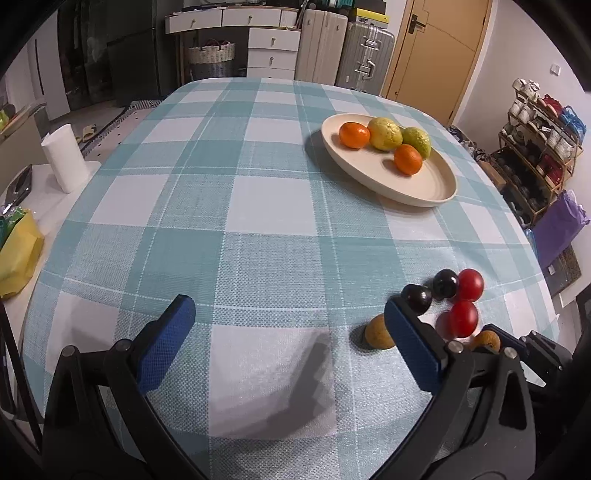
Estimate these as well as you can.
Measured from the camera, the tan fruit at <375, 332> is 12.4 cm away.
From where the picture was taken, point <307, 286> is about 15.9 cm away.
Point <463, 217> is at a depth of 24.0 cm.
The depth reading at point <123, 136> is 107.4 cm.
